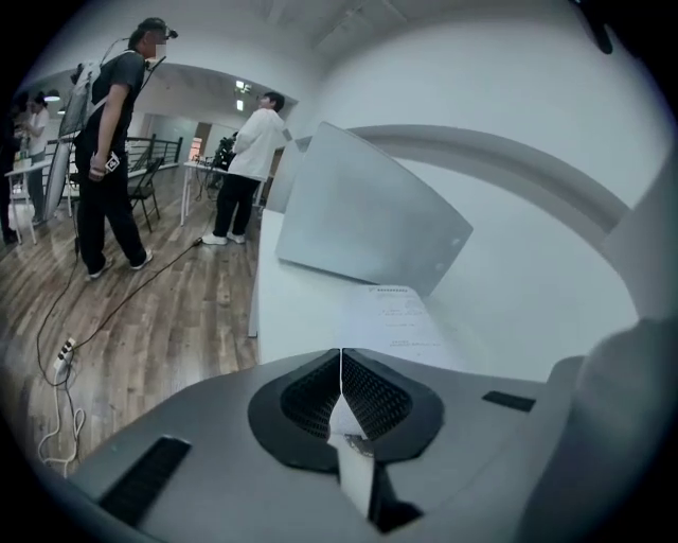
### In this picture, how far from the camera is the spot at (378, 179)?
Around 25.2 centimetres.

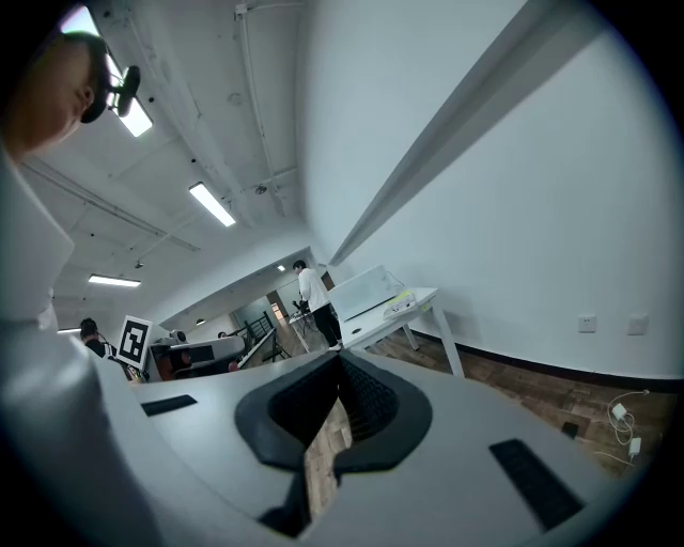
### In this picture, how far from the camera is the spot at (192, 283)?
Around 340.1 centimetres.

